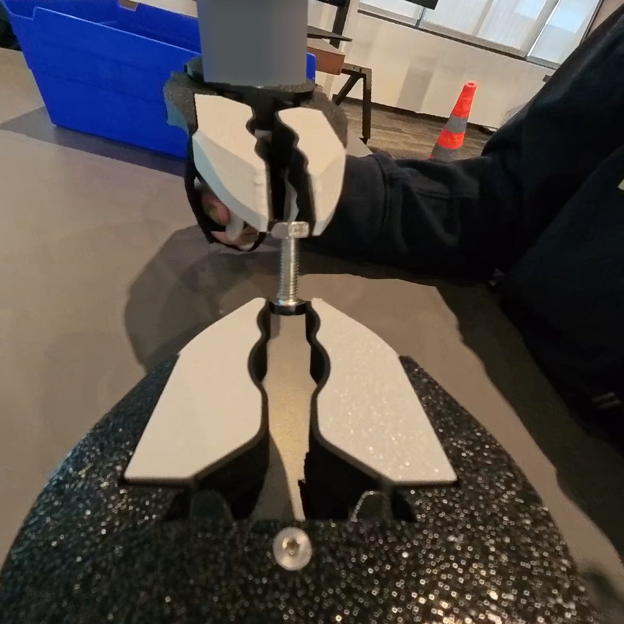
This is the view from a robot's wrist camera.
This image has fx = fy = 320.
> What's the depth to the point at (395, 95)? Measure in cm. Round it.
394 centimetres
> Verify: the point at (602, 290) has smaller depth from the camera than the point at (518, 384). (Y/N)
Y
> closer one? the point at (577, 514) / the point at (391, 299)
the point at (577, 514)
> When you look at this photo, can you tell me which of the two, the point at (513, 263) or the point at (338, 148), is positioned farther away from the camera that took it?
the point at (513, 263)
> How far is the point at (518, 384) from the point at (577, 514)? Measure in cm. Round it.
9 centimetres
